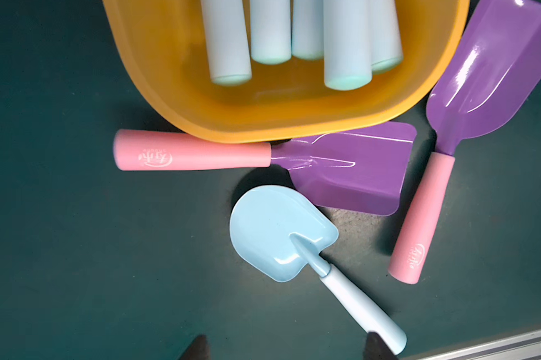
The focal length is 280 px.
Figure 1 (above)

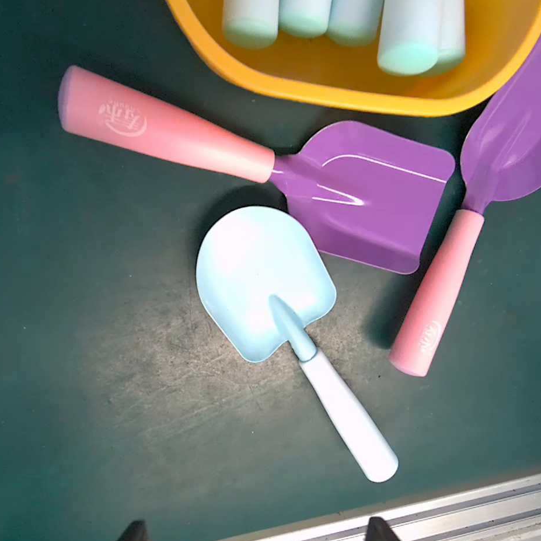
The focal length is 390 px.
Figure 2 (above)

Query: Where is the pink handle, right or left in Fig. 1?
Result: Right
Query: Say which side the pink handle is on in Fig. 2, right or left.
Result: Left
